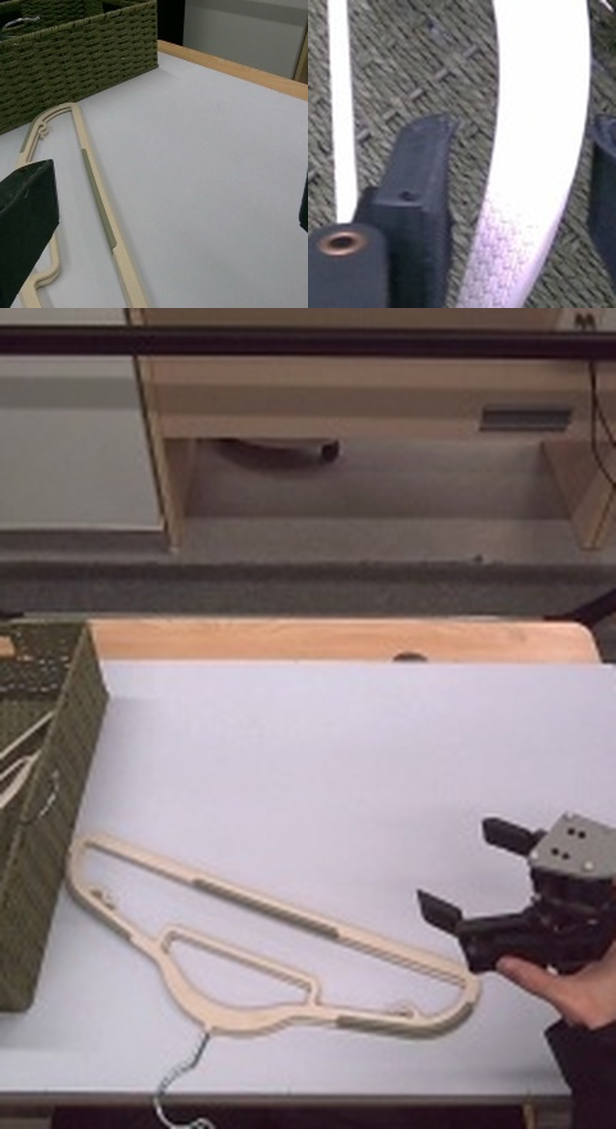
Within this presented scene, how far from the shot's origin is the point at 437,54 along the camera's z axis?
198 millimetres

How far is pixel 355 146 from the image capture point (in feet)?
0.62

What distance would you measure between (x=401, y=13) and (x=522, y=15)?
0.13 metres

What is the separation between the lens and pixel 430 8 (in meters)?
0.20

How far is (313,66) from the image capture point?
0.663 ft

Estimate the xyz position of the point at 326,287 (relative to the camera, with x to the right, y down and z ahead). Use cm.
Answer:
(-1.6, 1.5, 6.2)

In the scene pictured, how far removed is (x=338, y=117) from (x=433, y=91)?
3.6 cm

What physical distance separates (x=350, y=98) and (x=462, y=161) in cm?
4.9

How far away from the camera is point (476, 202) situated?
0.596ft

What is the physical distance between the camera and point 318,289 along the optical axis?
0.06 m

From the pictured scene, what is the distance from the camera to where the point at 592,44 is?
191 millimetres

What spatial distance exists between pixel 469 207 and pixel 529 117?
0.10 m

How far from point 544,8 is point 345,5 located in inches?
5.59

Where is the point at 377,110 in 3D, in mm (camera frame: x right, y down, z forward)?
(-31, -16, 194)

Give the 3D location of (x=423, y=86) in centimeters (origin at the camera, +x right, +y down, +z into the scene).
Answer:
(-1.4, -2.5, 19.5)

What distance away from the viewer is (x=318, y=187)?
18.8 cm

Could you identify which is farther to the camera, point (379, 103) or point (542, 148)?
point (379, 103)

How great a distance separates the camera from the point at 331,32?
20.0 centimetres
